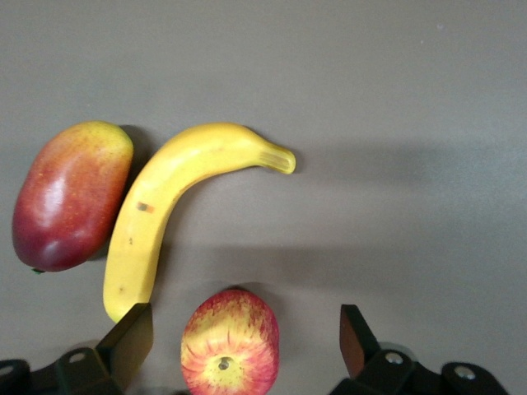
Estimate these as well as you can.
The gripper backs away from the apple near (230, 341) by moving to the right.
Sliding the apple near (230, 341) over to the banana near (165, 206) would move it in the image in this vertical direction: up.
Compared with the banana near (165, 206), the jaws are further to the right in the image.
